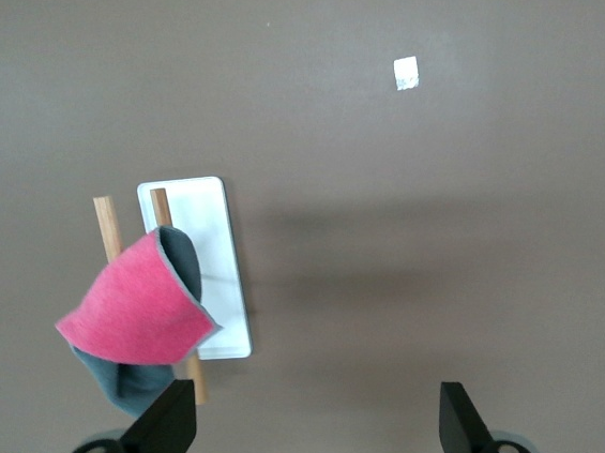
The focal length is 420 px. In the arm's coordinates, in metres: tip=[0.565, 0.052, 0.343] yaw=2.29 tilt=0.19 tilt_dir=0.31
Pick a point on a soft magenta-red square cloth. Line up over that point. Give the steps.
Soft magenta-red square cloth: pixel (137, 313)
Where the gripper would land: (359, 209)
Offset right in the image ≈ -0.195 m
Offset up in the image ≈ -0.063 m
Image right, in the arm's axes = (cos(yaw), sin(yaw)) = (cos(2.29), sin(2.29)) = (-0.659, 0.752)
Image up, in the arm's axes = (-sin(yaw), cos(yaw)) = (-0.752, -0.659)
Move = offset right * image right + offset up * image up = -0.195 * (-0.659, 0.752) + (-0.063) * (-0.752, -0.659) = (0.176, -0.105) m
Goal = tip + move = (0.565, 0.052) + (0.176, -0.105) = (0.741, -0.053) m
Distance to move = sqrt(0.176^2 + (-0.105)^2) = 0.205 m
Already lined up (within 0.02 m)? 0.205 >= 0.02, so no
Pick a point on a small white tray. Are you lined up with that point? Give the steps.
Small white tray: pixel (210, 252)
Where the gripper would land: (359, 209)
Offset right in the image ≈ -0.184 m
Offset up in the image ≈ -0.051 m
Image right, in the arm's axes = (cos(yaw), sin(yaw)) = (cos(2.29), sin(2.29)) = (-0.659, 0.752)
Image up, in the arm's axes = (-sin(yaw), cos(yaw)) = (-0.752, -0.659)
Move = offset right * image right + offset up * image up = -0.184 * (-0.659, 0.752) + (-0.051) * (-0.752, -0.659) = (0.160, -0.105) m
Goal = tip + move = (0.565, 0.052) + (0.160, -0.105) = (0.725, -0.053) m
Distance to move = sqrt(0.160^2 + (-0.105)^2) = 0.191 m
Lined up (within 0.02 m)? 0.191 >= 0.02, so no
